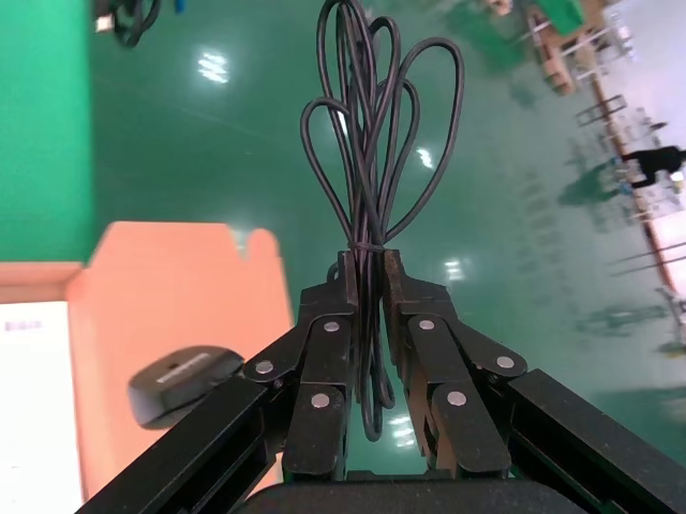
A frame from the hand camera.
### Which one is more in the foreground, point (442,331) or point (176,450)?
Point (176,450) is nearer.

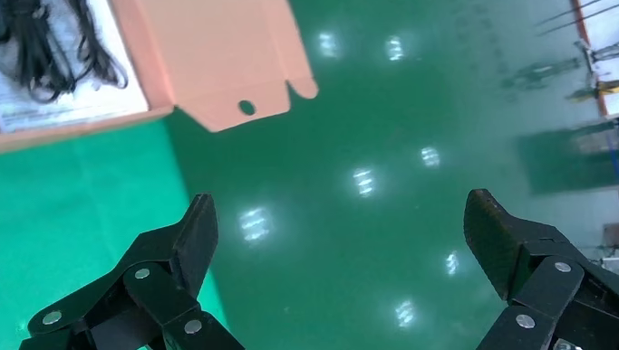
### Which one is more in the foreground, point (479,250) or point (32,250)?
Point (479,250) is nearer.

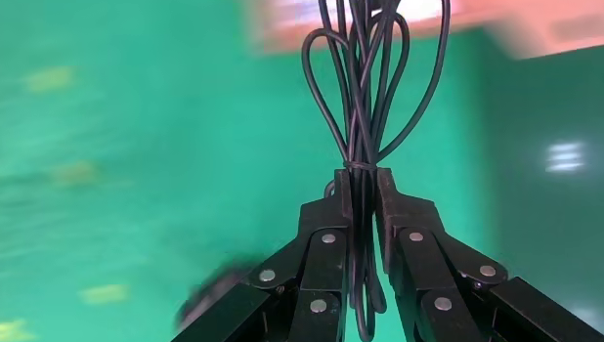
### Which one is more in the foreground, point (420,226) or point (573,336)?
Point (573,336) is nearer.

